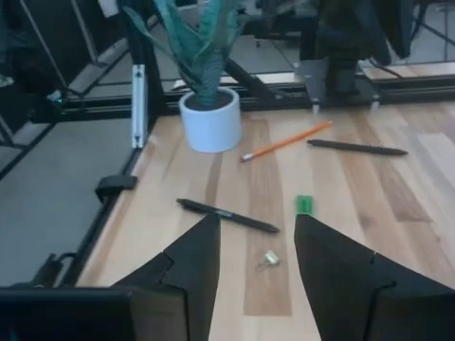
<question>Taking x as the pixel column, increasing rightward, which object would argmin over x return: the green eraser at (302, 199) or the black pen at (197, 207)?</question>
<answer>The black pen</answer>
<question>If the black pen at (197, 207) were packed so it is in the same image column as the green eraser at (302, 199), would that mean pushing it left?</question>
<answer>No</answer>
